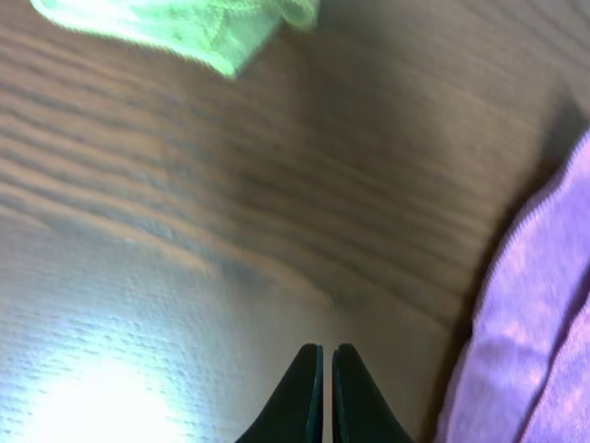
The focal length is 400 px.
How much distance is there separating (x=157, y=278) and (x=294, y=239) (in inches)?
2.69

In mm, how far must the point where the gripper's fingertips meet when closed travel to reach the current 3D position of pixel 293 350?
116

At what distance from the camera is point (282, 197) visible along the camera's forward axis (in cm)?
20.8

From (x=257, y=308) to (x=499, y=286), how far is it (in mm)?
144

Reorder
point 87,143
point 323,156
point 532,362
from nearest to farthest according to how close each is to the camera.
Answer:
point 87,143 < point 323,156 < point 532,362

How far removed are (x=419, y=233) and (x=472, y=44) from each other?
0.122 m

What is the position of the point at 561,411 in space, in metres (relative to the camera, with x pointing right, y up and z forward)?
(0.168, -0.120, 0.237)

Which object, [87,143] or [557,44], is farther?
[557,44]

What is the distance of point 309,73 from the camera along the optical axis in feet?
0.700

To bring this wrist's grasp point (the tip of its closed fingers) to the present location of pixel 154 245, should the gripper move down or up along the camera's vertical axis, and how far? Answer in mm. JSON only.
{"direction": "up", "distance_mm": 22}

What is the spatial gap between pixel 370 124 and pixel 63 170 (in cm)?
15.3

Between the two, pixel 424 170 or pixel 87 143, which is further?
pixel 424 170

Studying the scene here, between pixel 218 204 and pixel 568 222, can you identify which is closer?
pixel 218 204

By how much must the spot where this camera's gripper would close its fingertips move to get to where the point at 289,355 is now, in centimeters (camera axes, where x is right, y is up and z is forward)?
(-0.9, -3.5, 11.0)

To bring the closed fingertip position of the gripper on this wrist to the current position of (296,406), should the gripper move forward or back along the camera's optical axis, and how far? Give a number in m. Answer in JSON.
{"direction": "back", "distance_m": 0.031}

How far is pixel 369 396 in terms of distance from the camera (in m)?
0.066

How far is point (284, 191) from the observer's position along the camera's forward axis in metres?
0.208

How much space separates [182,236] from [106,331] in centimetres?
5.4

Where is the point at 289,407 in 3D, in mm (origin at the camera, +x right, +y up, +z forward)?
(-1, -30, 64)

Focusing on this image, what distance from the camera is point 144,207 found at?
0.637 ft

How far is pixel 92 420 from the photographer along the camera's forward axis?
186 millimetres

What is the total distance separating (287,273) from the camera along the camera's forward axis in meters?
0.207

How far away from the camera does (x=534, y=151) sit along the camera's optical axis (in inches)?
9.54

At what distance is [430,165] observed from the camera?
226 millimetres

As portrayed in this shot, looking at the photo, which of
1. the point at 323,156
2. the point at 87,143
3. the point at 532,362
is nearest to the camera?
the point at 87,143

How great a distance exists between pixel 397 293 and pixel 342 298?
0.107ft

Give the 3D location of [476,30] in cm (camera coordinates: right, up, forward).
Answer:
(11.2, 11.8, 23.7)
